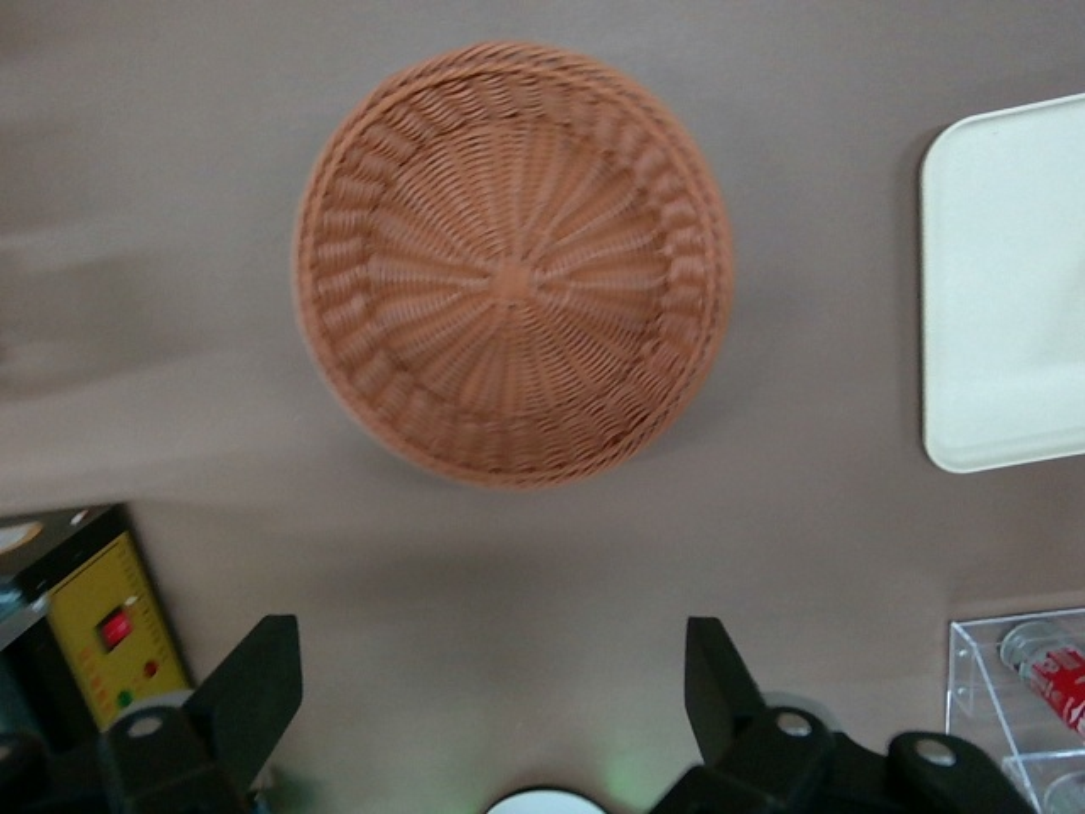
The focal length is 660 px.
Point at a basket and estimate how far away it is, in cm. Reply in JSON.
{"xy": [514, 263], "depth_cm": 47.3}
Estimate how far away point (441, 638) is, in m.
0.599
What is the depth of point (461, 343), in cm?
49.6
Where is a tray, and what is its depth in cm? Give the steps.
Location: (1009, 289)
Opposite edges: (1001, 111), (1001, 467)
Size in the image = 467 − 111 = 356 px
Real size ≈ 26.6 cm
Distance = focal length × real size / size in the image = 660 × 26.6 / 356 = 49.3 cm
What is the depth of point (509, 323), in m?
0.488
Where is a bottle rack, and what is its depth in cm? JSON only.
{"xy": [1033, 687], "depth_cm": 54.8}
